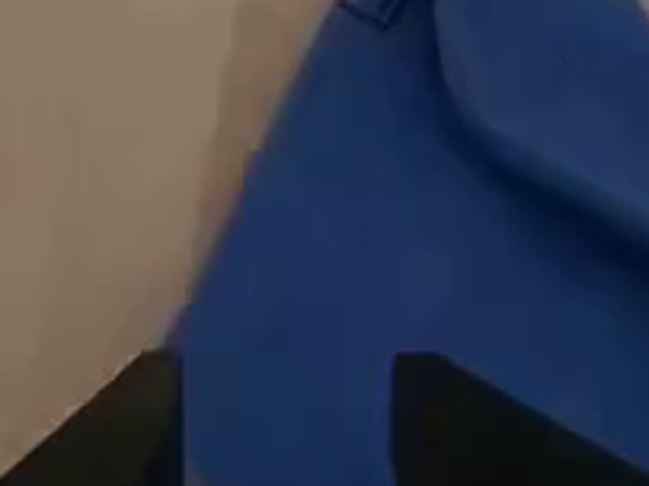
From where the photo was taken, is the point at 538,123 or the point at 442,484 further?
the point at 538,123

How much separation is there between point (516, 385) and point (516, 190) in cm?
2.9

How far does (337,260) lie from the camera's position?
0.155 meters

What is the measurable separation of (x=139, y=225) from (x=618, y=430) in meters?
0.076

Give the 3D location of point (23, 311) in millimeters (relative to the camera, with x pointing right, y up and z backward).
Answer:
(-44, -10, -148)

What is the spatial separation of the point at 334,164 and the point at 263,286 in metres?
0.022

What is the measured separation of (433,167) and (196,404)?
5.0cm

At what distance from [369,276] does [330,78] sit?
3.1 centimetres

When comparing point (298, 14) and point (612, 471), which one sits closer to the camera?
point (612, 471)

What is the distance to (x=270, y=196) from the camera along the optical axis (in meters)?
0.155

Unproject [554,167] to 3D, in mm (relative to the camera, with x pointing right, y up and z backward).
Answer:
(34, 11, -159)

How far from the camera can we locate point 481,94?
16.1 centimetres

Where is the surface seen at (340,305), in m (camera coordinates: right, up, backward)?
(0.002, -0.009, -0.153)

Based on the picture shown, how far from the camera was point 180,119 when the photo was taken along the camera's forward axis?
158mm

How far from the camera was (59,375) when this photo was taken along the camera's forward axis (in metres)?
0.148

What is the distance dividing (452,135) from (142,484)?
9.8cm

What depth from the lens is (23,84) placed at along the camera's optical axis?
155 millimetres

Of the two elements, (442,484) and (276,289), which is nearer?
(442,484)

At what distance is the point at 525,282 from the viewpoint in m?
0.158

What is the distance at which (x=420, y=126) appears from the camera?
0.161 meters

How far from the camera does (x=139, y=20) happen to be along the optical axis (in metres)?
0.160
